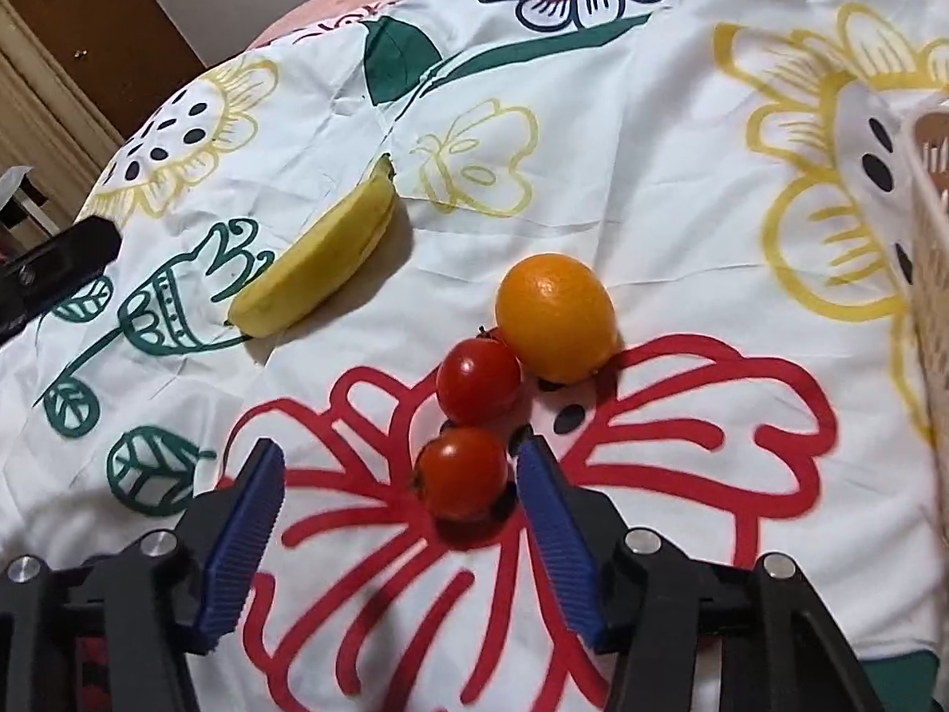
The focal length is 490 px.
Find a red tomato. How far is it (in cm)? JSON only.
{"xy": [477, 382], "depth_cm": 15.4}
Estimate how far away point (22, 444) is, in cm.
19.8
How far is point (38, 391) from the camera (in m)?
0.24
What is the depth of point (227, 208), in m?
0.32
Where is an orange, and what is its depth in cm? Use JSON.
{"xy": [557, 321], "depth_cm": 14.4}
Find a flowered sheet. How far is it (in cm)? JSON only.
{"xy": [686, 123], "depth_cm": 16.4}
